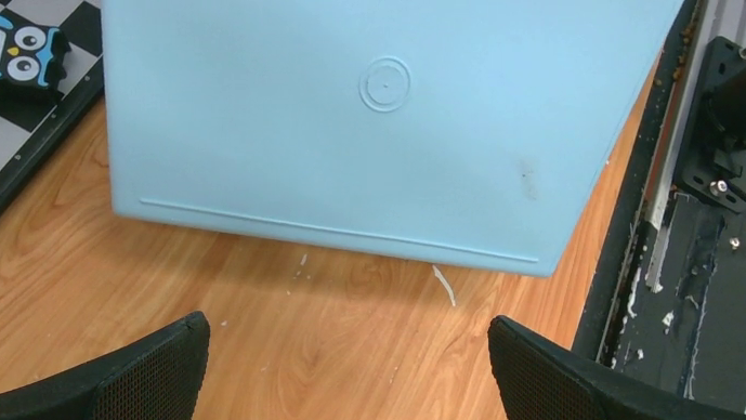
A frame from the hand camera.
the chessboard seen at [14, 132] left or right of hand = left
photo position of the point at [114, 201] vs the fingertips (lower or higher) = higher
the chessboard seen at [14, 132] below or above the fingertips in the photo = above
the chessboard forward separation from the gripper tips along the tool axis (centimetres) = 17.2
